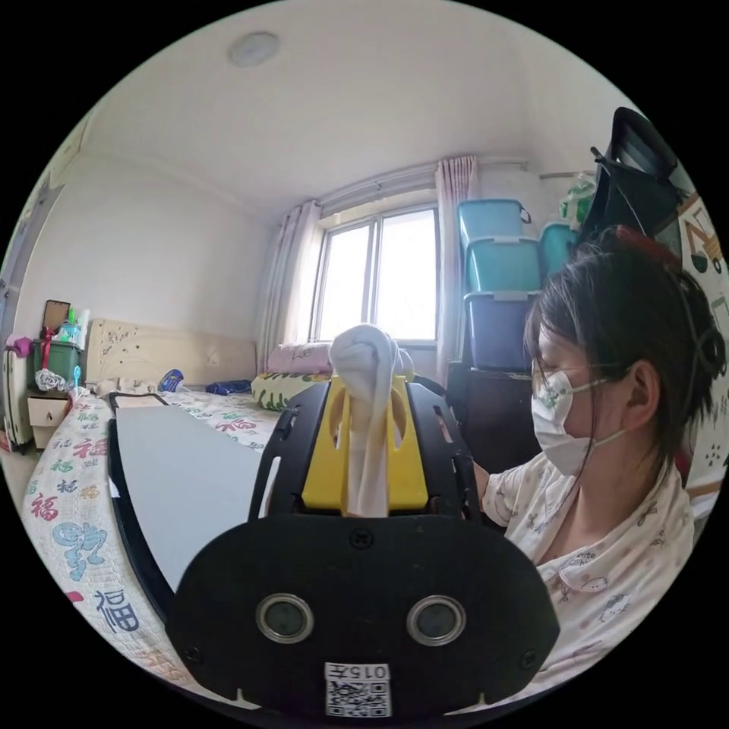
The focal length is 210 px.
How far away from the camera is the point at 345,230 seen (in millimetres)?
2620

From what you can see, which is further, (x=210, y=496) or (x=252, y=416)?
(x=252, y=416)

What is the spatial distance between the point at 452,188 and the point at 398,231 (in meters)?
0.851

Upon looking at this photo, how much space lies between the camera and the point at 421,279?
2117 millimetres

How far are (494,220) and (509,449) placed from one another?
1305 mm

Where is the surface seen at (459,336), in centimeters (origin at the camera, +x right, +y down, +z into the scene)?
(68.9, -26.5, 151.9)

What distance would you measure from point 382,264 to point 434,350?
1.256 metres

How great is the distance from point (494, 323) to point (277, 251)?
294.0 centimetres

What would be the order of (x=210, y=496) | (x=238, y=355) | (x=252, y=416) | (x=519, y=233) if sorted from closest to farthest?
(x=210, y=496)
(x=519, y=233)
(x=252, y=416)
(x=238, y=355)

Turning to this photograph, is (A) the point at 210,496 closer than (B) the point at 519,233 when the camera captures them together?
Yes

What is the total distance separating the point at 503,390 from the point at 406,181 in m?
2.550

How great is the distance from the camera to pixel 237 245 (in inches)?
93.98

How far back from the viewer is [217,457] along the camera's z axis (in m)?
0.639

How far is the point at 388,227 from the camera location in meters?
2.301

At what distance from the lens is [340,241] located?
8.729ft

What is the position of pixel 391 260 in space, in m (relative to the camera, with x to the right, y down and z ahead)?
(0.260, -1.303, 2.284)

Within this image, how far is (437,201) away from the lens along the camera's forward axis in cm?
195.6

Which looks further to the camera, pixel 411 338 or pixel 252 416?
pixel 411 338

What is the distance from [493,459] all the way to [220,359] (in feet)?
10.170

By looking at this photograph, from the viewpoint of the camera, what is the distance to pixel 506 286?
0.952 metres

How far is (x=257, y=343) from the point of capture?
2863 mm

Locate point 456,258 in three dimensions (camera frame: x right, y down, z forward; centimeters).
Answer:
(72.9, -94.0, 153.8)

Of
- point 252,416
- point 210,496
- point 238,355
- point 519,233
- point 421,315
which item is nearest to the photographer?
point 210,496
